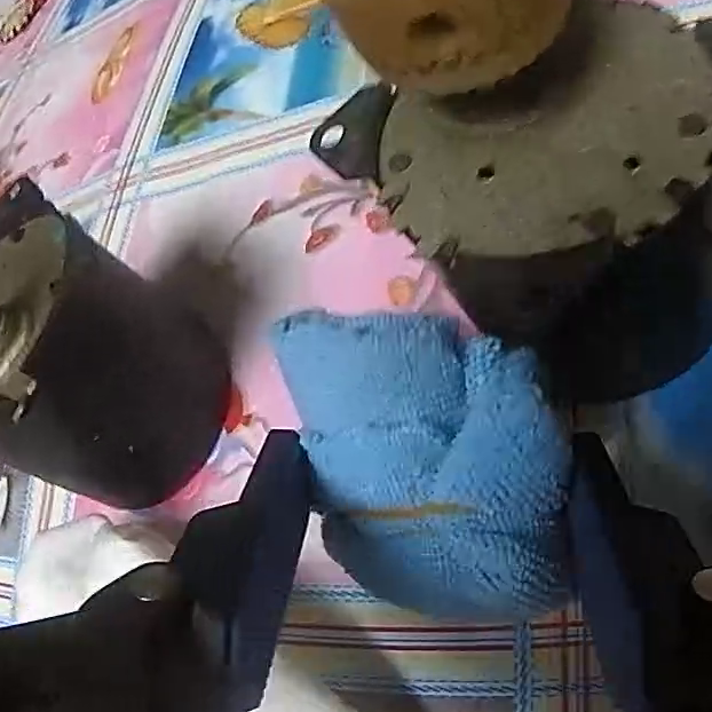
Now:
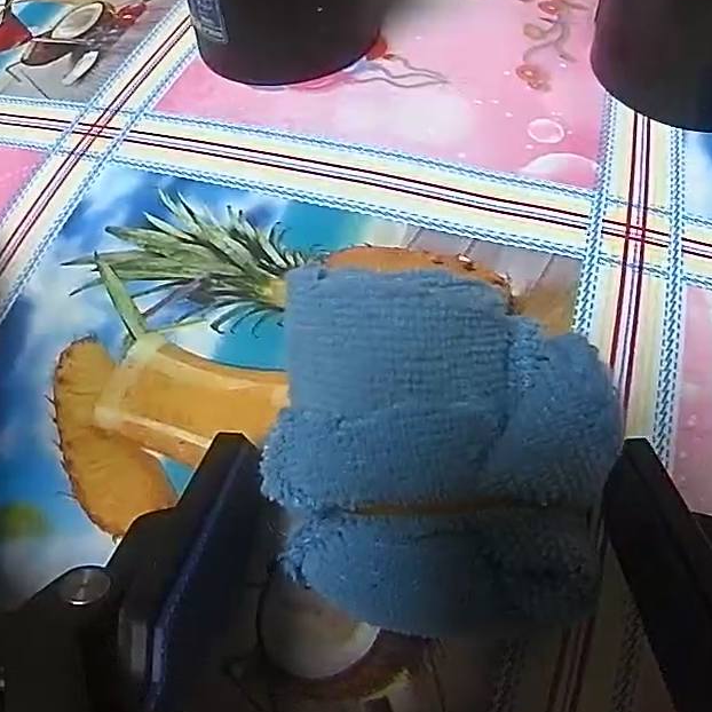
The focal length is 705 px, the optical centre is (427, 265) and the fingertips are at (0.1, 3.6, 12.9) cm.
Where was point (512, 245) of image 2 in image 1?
[430, 695]
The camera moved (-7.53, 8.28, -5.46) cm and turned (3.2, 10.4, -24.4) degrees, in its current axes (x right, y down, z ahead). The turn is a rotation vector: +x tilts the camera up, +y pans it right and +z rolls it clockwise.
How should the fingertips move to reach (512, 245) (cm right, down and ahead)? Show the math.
In image 1: (430, 695)
Lens distortion: too large to triangulate
Estimated depth ≈ 16.4 cm
Right of the camera = (x − centre x) × depth / focal length = (512 − 427) × 16.4 / 705 = 2.0 cm
Down from the camera = (y − centre y) × depth / focal length = (245 − 265) × 16.4 / 705 = -0.5 cm
From the fingertips = (right, down, depth) − fingertips = (2.0, -0.5, 16.4) − (0.1, 3.6, 12.9) = (1.9, -4.1, 3.5) cm
Is that point where the fingertips would close? no
